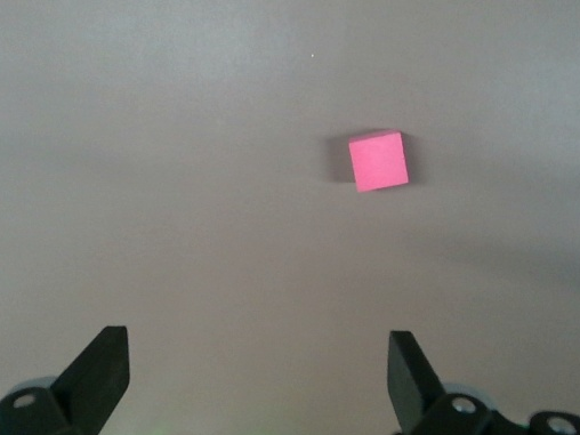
With the gripper as reference, the cube at (378, 153) sits to the right.
The cube at (378, 153) sits 20.0 inches from the camera.
From the hand camera's perspective, the cube at (378, 153) is offset from the gripper centerline by 2.8 inches up.
